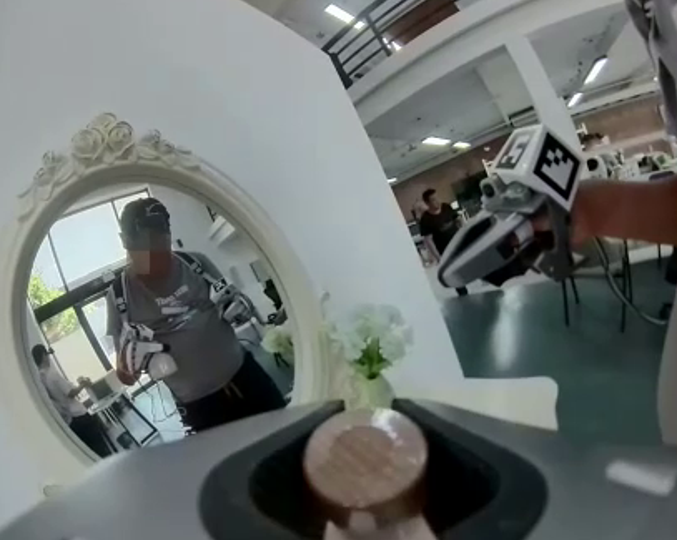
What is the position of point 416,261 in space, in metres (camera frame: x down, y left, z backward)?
(-0.037, -0.340, -1.060)

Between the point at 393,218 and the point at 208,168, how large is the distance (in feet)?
2.383

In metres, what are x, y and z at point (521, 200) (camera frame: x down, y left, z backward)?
(-0.075, -0.190, -0.219)

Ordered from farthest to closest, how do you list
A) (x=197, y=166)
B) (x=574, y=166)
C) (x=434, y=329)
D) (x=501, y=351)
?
1. (x=501, y=351)
2. (x=434, y=329)
3. (x=197, y=166)
4. (x=574, y=166)

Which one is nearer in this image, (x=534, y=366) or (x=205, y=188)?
(x=205, y=188)

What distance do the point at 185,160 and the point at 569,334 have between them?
236.9 cm

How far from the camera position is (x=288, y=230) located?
57.4cm

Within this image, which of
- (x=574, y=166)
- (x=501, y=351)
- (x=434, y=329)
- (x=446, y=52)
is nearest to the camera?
(x=574, y=166)

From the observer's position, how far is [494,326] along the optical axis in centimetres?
212.9

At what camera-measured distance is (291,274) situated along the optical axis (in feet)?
1.735

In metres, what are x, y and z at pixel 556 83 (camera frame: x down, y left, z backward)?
(-3.060, -3.414, -2.628)

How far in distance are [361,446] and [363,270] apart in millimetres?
689

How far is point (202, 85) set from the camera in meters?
0.469

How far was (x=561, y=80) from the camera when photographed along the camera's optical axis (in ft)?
8.395

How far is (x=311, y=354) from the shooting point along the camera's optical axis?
518mm

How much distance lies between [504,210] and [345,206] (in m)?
0.560

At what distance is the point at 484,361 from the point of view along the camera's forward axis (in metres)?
1.734

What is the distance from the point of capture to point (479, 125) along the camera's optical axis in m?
4.156

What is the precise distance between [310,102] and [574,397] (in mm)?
1926

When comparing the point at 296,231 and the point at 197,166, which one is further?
the point at 296,231

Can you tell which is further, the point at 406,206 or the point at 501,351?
the point at 406,206

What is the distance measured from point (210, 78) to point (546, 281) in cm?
334.8

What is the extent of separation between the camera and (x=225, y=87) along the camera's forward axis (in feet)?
1.693
